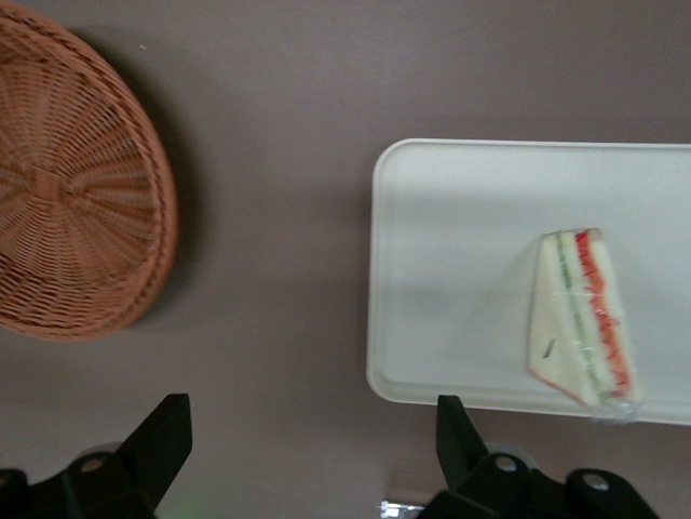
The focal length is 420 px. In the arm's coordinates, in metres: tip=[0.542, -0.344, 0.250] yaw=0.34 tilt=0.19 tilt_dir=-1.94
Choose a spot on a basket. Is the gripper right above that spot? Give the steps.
Basket: at (77, 207)
Where the gripper would land: (366, 241)
Error right in the image: about -0.281 m
Error up in the image: about 0.030 m
Image right, in the arm's axes = (cos(yaw), sin(yaw)) = (cos(0.34), sin(0.34)) = (0.943, 0.333)
Image up, in the arm's axes = (-sin(yaw), cos(yaw)) = (-0.333, 0.943)
Move = error right * image right + error up * image up = -0.281 * (0.943, 0.333) + 0.030 * (-0.333, 0.943) = (-0.275, -0.065) m
New position = tip + move = (0.542, -0.344) + (-0.275, -0.065) = (0.267, -0.409) m
Length of the move = sqrt((-0.275)^2 + (-0.065)^2) = 0.283 m
Lined up (within 0.02 m)? 0.283 >= 0.02, so no
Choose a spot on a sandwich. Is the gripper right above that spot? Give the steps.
Sandwich: at (580, 320)
Where the gripper would land: (366, 241)
Error right in the image: about 0.175 m
Error up in the image: about -0.044 m
Image right, in the arm's axes = (cos(yaw), sin(yaw)) = (cos(0.34), sin(0.34)) = (0.943, 0.333)
Image up, in the arm's axes = (-sin(yaw), cos(yaw)) = (-0.333, 0.943)
Move = error right * image right + error up * image up = 0.175 * (0.943, 0.333) + (-0.044) * (-0.333, 0.943) = (0.180, 0.017) m
New position = tip + move = (0.542, -0.344) + (0.180, 0.017) = (0.722, -0.327) m
Length of the move = sqrt(0.180^2 + 0.017^2) = 0.181 m
Lined up (within 0.02 m)? 0.181 >= 0.02, so no
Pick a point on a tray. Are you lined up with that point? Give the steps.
Tray: at (454, 271)
Where the gripper would land: (366, 241)
Error right in the image: about 0.083 m
Error up in the image: about -0.028 m
Image right, in the arm's axes = (cos(yaw), sin(yaw)) = (cos(0.34), sin(0.34)) = (0.943, 0.333)
Image up, in the arm's axes = (-sin(yaw), cos(yaw)) = (-0.333, 0.943)
Move = error right * image right + error up * image up = 0.083 * (0.943, 0.333) + (-0.028) * (-0.333, 0.943) = (0.088, 0.001) m
New position = tip + move = (0.542, -0.344) + (0.088, 0.001) = (0.630, -0.343) m
Length of the move = sqrt(0.088^2 + 0.001^2) = 0.088 m
Lined up (within 0.02 m)? 0.088 >= 0.02, so no
